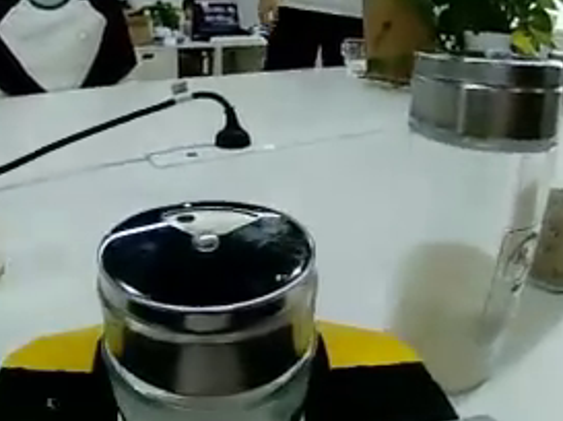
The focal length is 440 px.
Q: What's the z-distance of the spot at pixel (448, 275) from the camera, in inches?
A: Its depth is about 5.2 in.
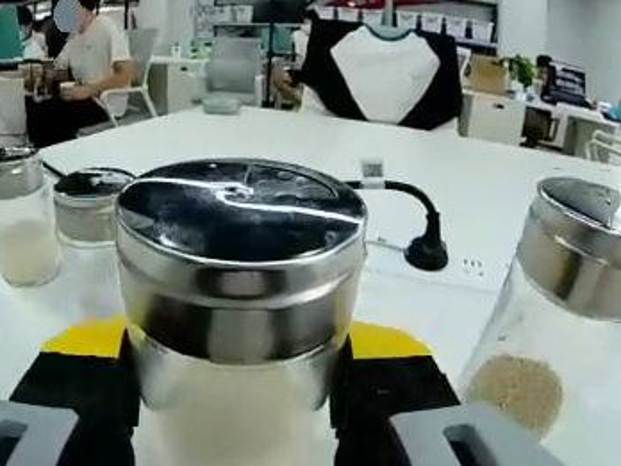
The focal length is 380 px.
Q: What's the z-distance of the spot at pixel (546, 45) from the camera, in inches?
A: Its depth is about 137.9 in.
